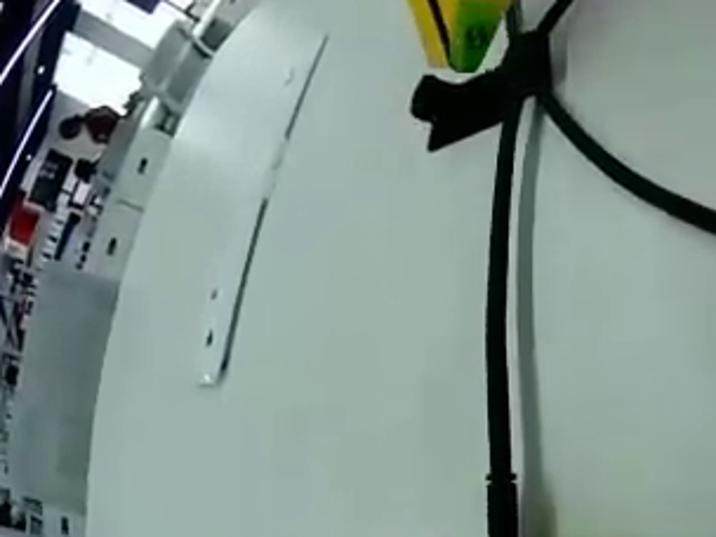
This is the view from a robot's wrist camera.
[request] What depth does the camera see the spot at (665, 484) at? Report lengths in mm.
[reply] I'd estimate 90 mm.
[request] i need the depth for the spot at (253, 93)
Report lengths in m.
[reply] Roughly 0.524 m.
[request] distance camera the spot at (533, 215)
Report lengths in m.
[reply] 0.152 m, roughly.
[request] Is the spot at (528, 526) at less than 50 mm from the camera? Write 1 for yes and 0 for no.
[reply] 0
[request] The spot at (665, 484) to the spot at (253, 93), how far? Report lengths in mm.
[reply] I get 533 mm.
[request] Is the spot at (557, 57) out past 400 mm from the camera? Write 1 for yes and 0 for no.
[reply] 0
